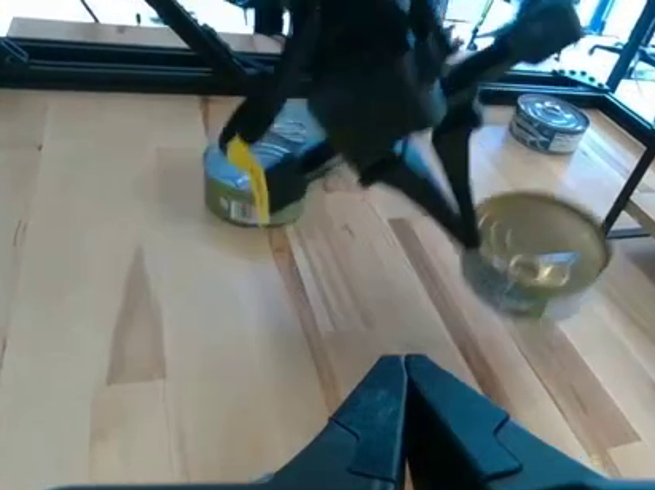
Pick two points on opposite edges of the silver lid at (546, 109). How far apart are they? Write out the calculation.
Real size ≈ 8.3 cm
Endpoints: (520, 98), (588, 127)
Size in the image = sqrt((588 - 520)^2 + (127 - 98)^2) = 74 px
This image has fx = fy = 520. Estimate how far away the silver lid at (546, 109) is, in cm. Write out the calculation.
Depth = focal length * real size / size in the image = 520 * 8.3 / 74 = 58.3 cm
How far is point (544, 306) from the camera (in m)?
0.292
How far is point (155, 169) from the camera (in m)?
0.426
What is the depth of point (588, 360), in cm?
35.9
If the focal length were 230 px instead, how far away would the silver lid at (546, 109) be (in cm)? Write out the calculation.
Depth = focal length * real size / size in the image = 230 * 8.3 / 74 = 25.8 cm
